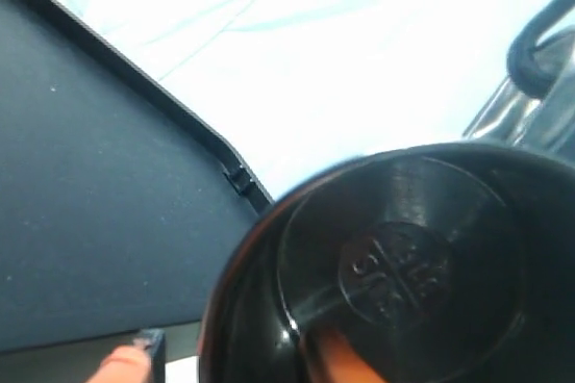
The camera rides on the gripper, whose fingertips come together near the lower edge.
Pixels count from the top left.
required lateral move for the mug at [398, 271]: right
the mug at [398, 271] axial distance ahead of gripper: 0.015 m
